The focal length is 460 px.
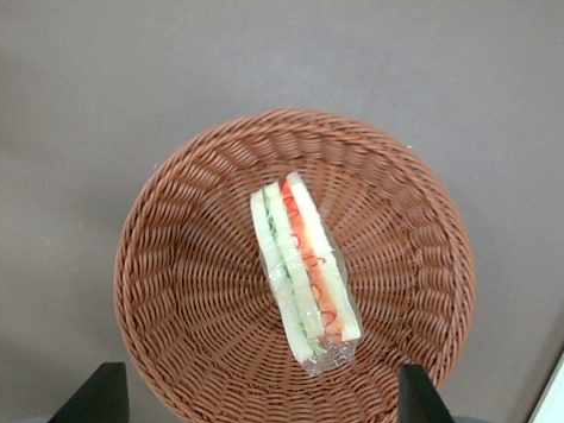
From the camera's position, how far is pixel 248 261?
1.350 ft

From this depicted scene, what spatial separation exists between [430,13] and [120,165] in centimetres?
30.2

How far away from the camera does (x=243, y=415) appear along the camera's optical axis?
40.5 centimetres

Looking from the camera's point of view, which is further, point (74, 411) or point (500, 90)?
point (500, 90)

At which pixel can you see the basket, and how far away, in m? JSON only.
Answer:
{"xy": [190, 313], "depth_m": 0.423}

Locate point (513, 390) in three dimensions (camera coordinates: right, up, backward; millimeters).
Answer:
(221, -171, -425)

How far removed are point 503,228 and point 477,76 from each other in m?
0.138

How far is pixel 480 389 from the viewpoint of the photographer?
1.400 feet

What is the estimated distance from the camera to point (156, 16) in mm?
406

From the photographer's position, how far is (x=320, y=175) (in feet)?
1.313

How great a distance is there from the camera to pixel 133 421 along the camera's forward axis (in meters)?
0.447

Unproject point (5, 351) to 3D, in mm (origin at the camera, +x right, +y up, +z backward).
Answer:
(-264, -134, -445)

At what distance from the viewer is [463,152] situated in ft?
1.330

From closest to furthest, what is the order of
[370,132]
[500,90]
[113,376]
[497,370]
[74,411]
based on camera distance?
1. [74,411]
2. [113,376]
3. [370,132]
4. [500,90]
5. [497,370]

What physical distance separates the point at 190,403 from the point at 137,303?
0.320ft

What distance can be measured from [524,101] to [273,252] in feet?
0.853

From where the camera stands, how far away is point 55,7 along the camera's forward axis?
0.409 metres

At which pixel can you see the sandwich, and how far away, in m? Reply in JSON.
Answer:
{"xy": [304, 277], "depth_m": 0.319}

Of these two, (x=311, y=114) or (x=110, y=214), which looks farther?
(x=110, y=214)
